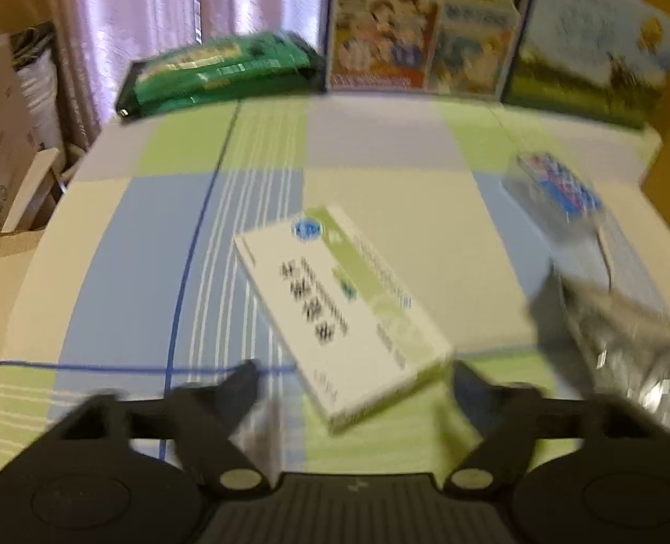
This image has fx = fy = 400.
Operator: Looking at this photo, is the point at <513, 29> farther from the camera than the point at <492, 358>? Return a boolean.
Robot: true
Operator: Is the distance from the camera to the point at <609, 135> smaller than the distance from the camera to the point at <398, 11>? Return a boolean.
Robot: false
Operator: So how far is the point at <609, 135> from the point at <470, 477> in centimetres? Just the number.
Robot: 55.4
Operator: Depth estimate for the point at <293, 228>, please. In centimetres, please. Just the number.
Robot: 23.2
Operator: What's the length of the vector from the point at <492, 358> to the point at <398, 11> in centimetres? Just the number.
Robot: 34.0
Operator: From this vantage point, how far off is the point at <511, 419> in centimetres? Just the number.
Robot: 7.9
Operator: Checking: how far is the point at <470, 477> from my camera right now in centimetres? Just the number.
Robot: 6.0
